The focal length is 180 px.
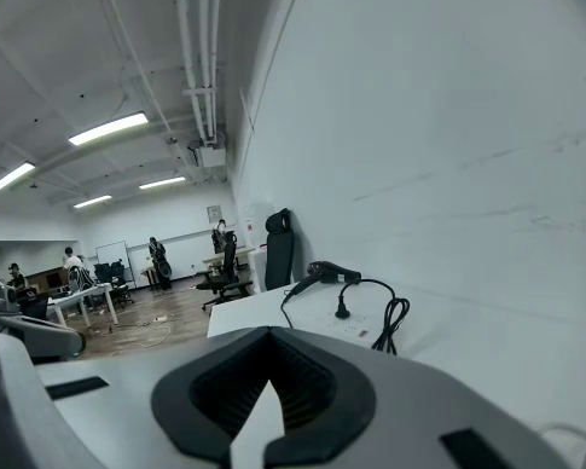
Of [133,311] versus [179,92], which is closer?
[179,92]

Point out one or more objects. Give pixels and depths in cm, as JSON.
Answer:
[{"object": "plug", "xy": [344, 310], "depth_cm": 40.6}, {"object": "dryer", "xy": [328, 274], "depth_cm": 70.8}]

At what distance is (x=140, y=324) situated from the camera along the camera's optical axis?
2.16 metres

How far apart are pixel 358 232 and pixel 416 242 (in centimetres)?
25.2

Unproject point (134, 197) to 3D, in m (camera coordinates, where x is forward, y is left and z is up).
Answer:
(4.126, 4.523, 1.107)

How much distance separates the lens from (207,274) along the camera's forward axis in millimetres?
2398

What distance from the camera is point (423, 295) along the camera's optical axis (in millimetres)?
446

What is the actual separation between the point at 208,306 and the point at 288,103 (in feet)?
9.80

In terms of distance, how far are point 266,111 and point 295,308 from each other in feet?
4.90

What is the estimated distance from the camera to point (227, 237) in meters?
2.57

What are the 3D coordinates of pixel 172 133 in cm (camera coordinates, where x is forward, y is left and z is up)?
(264.0, 212.3, 184.3)

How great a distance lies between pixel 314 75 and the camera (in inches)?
26.90

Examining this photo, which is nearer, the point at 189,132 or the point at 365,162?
the point at 365,162

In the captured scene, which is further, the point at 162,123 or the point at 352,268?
the point at 162,123

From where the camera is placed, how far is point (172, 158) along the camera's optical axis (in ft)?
12.74

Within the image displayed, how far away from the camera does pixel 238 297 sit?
269.4 cm

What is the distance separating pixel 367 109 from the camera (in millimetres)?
510

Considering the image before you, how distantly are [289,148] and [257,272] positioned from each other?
1.10 meters
